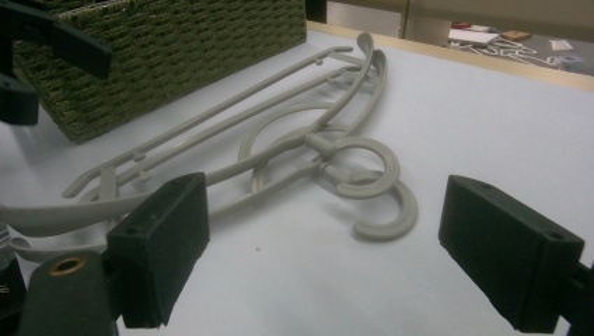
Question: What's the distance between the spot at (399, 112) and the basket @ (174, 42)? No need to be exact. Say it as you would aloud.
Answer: twenty-eight centimetres

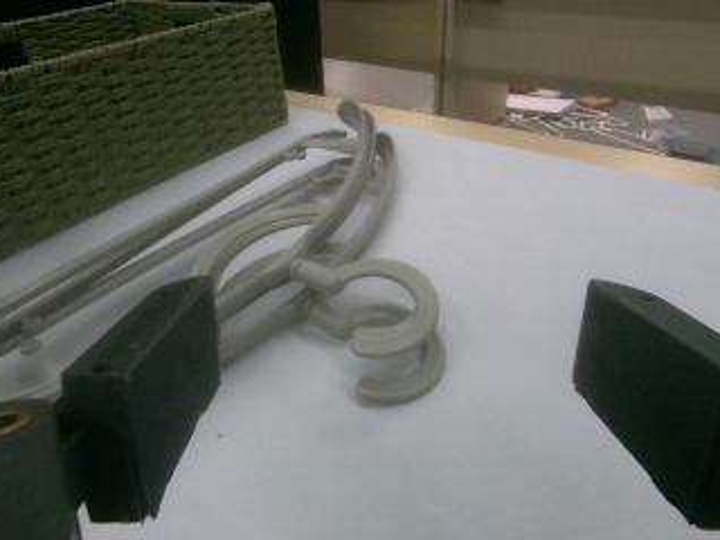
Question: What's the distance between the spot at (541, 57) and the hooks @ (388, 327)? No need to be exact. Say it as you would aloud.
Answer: one hundred sixty-three centimetres

